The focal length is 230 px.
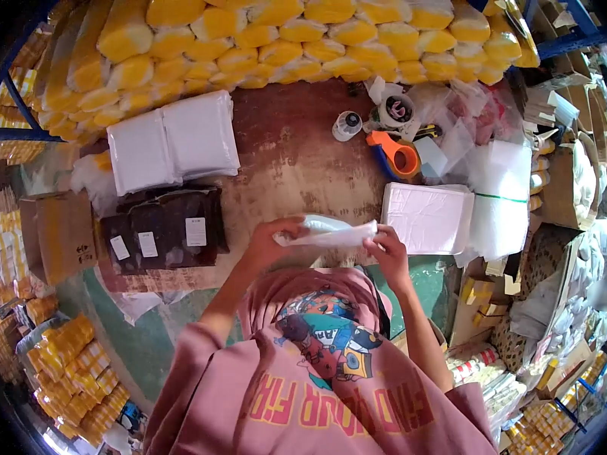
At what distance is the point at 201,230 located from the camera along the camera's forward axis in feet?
1.702

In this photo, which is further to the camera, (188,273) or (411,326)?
(188,273)

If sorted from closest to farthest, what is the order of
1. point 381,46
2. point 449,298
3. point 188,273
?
point 381,46, point 188,273, point 449,298

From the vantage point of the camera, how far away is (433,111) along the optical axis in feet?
1.800

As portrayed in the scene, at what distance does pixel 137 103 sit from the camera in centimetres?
39.3

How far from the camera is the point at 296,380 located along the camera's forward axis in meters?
0.240

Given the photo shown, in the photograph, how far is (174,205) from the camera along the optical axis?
19.73 inches

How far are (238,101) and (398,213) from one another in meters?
0.542

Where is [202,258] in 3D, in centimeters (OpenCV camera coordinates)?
(-25.5, 7.9, 54.9)

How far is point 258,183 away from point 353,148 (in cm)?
28.3

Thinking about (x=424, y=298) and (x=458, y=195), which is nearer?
(x=458, y=195)

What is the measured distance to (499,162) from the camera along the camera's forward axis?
479 millimetres

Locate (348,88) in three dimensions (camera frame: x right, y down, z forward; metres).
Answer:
(0.128, -0.402, 0.581)

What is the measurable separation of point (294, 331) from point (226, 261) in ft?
1.295

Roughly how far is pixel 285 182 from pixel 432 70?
1.690ft

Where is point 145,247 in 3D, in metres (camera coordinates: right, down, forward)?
(-0.421, 0.055, 0.517)

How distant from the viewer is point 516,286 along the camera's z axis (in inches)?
41.07

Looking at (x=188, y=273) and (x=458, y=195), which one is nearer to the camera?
(x=458, y=195)

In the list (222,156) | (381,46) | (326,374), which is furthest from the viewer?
(222,156)

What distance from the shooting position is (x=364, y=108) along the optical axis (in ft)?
1.950

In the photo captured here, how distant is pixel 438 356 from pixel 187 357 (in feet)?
1.393

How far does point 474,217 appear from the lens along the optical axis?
0.578 m

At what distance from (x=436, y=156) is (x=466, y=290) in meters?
1.321
